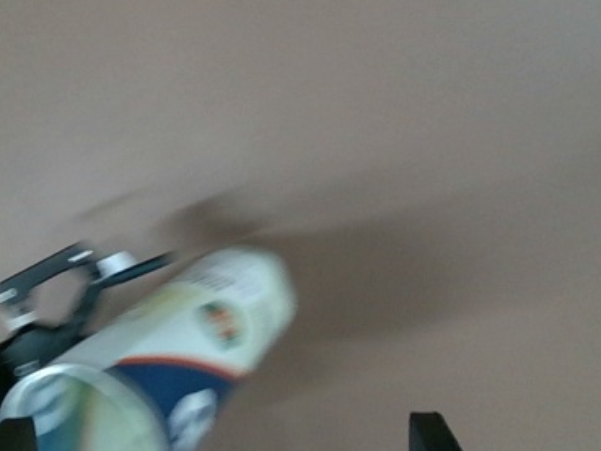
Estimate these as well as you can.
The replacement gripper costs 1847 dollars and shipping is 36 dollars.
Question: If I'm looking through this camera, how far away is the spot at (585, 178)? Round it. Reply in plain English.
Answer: Its depth is about 38 cm.

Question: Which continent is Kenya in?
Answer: Kenya is in Africa.

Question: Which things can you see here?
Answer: I can see a labelled cylindrical container, a black jointed mechanical part, dark tips at the bottom edge and a plain surface.

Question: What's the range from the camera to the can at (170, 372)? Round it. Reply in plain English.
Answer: The camera is 29 cm from the can at (170, 372).

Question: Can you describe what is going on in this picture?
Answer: A cylindrical container with a white, dark blue and red label lies on its side on a plain greyish-brown surface, next to a black mechanical part. The picture is blurry, and a soft shadow stretches across the surface. Dark tips show at the bottom edge of the view.

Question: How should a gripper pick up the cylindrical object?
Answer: Close gently around its sides and keep it steady so that it doesn't roll away.

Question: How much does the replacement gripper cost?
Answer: 1847 dollars

